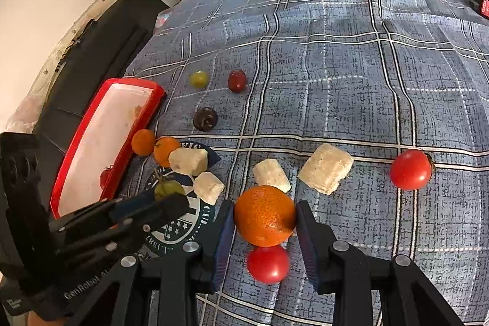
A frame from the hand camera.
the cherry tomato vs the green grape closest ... The cherry tomato.
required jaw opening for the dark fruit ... 1.2in.
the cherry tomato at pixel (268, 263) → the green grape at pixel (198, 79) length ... 9.2in.
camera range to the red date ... 9.4in.
